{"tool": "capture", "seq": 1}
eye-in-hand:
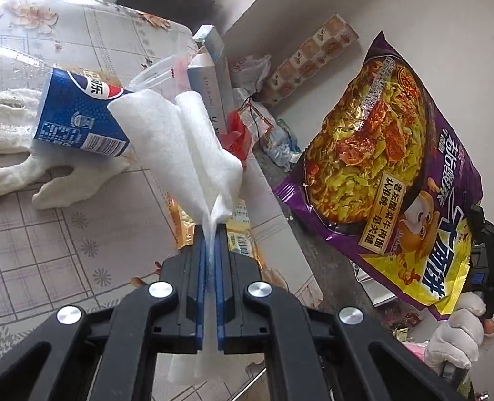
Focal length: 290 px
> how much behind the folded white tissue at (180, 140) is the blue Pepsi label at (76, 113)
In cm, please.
6cm.
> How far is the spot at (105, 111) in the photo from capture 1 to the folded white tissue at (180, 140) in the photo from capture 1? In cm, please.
12cm.
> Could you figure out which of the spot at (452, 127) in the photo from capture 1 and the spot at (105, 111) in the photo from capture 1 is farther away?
The spot at (452, 127) in the photo from capture 1.
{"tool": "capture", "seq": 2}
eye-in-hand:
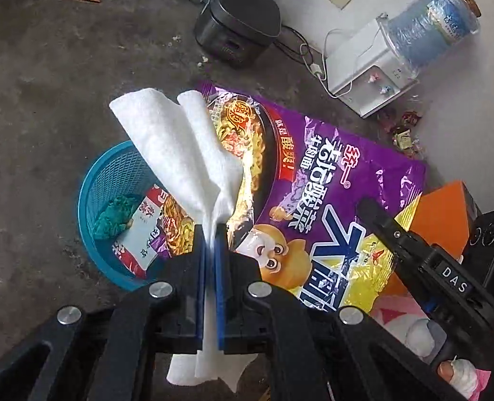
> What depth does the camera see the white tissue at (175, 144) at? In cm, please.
13cm.
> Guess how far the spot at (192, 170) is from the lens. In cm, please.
13cm.
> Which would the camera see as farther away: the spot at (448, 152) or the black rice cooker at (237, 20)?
The spot at (448, 152).
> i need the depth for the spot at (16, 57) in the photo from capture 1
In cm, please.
22cm.
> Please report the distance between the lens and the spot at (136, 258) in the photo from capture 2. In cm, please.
51cm.
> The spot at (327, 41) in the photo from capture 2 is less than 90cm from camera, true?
No.
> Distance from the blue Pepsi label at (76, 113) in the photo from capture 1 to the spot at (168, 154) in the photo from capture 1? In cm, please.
12cm.
